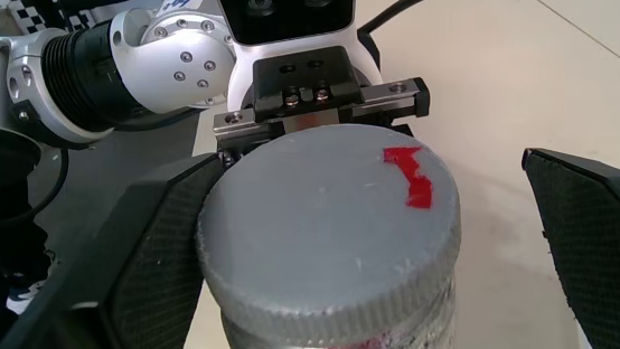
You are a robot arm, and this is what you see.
Query: narrower than 2.7 inches, the lid? Answer yes or no.
Result: Yes
